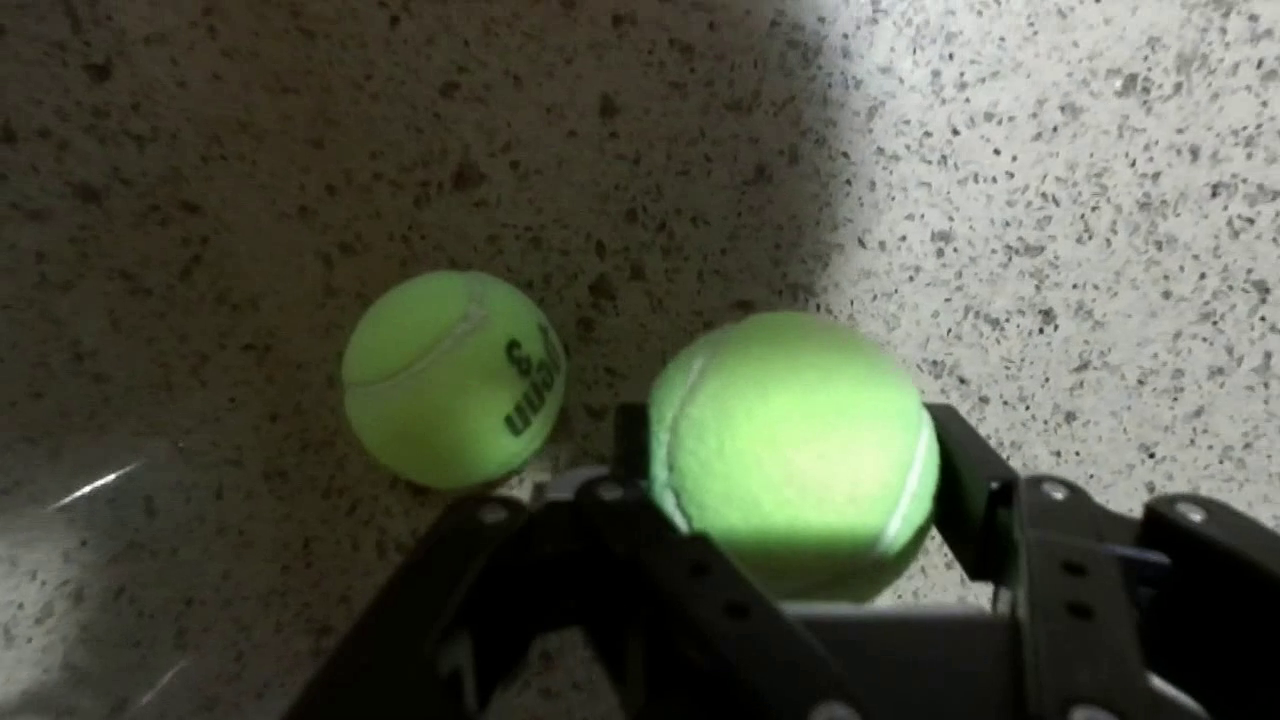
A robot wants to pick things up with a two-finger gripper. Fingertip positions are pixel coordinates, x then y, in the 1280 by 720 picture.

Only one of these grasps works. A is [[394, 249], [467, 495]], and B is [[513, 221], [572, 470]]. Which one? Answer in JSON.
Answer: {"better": "A", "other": "slips"}

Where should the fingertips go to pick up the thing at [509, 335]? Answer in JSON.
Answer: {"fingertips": [[360, 271], [562, 465]]}

